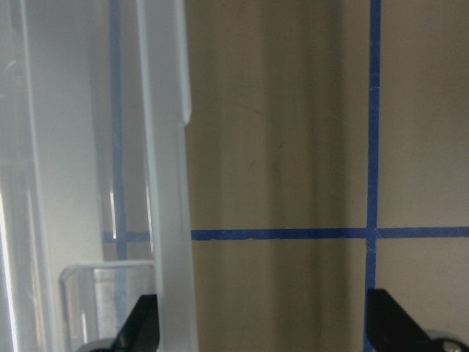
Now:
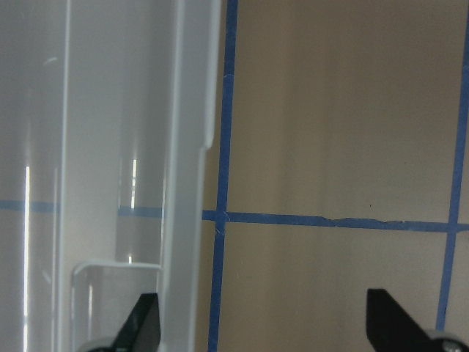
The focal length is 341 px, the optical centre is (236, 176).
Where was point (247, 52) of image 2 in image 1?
[391, 63]
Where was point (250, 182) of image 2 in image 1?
[400, 196]
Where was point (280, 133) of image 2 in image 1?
[428, 143]
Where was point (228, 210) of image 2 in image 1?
[378, 226]
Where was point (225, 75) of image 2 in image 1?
[370, 88]
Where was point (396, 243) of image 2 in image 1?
out of view
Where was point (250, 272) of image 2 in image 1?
[403, 289]
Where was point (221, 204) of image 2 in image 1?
[371, 221]
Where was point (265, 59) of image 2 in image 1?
[410, 69]
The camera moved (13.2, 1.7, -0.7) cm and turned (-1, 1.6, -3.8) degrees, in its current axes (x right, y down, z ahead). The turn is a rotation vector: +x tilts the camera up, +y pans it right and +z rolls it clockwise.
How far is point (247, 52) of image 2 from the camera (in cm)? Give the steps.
Match in image 1: (391, 63)
Lens distortion: small
Corrected for the turn = (391, 63) rotated by (1, -1.6, 3.8) degrees = (388, 68)
Disparity in x = 388 - 247 = 141 px
Pixels from centre = 388 - 236 = 152 px
Depth = (focal length × move right - pixels from centre × move ahead) / disparity = (341 × 13.2 - 152 × (-0.7)) / 141 = (4501.2 - (-106.4)) / 141 = 4607.6 / 141 = 32.7 cm
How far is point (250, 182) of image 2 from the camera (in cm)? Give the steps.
Match in image 1: (400, 196)
Lens distortion: small
Corrected for the turn = (400, 196) rotated by (1, -1.6, 3.8) degrees = (387, 200)
Disparity in x = 387 - 250 = 137 px
Pixels from centre = 387 - 236 = 151 px
Depth = (focal length × move right - pixels from centre × move ahead) / disparity = (341 × 13.2 - 151 × (-0.7)) / 137 = (4501.2 - (-105.7)) / 137 = 4606.9 / 137 = 33.6 cm
